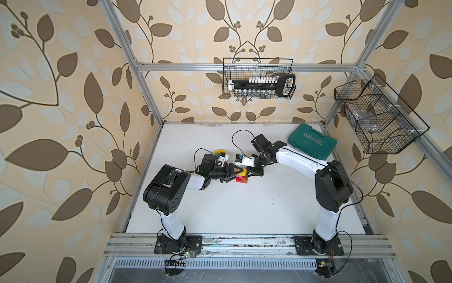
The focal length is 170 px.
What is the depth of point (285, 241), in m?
0.770
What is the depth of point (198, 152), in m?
0.836
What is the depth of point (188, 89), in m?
1.060
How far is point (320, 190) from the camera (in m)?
0.506
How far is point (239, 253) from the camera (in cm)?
74.8
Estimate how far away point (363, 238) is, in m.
0.784
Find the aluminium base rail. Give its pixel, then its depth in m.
(124, 251), 0.741 m
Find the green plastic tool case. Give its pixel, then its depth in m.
(303, 138), 1.084 m
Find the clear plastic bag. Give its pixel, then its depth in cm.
(357, 113), 73.9 cm
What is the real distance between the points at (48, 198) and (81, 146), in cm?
18.9
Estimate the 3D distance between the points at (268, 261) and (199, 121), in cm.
91.9
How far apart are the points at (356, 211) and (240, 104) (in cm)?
86.2
